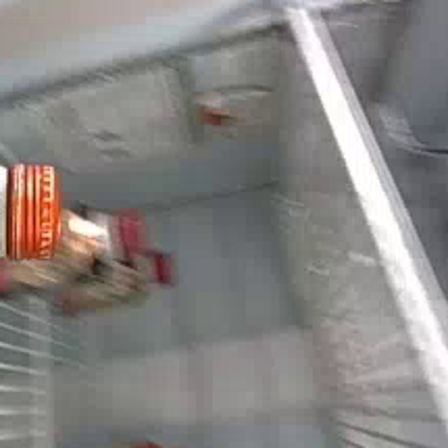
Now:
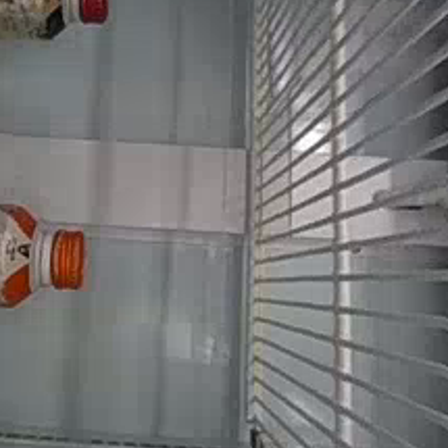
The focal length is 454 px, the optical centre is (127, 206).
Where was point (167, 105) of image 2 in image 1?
[234, 304]
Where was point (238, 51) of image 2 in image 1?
[277, 246]
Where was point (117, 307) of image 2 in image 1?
out of view
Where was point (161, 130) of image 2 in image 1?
[235, 326]
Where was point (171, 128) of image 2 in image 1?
[243, 322]
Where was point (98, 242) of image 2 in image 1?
[211, 435]
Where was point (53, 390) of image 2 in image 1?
out of view
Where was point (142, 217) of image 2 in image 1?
[240, 406]
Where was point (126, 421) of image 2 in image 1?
out of view
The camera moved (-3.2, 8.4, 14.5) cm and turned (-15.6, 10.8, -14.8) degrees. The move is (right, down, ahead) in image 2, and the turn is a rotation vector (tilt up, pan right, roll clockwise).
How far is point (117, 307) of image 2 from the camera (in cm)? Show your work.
Same point in image 1: out of view, so can't triangulate
Depth by eye ≈ 42.4 cm
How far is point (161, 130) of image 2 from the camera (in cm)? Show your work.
Same point in image 1: (235, 326)
Lens distortion: small
Without the rotation = (235, 326) rotated by (15.6, -10.8, 14.8) degrees = (129, 211)
Parallax in y = 211 − 130 = 81 px
Pixels from centre = 211 − 206 = 5 px
Depth = (focal length × move down − pixels from centre × move ahead) ÷ parallax = (454 × 8.4 − 5 × 14.5) ÷ 81 = (3813.6 − 72.5) ÷ 81 = 3741.1 ÷ 81 = 46.2 cm
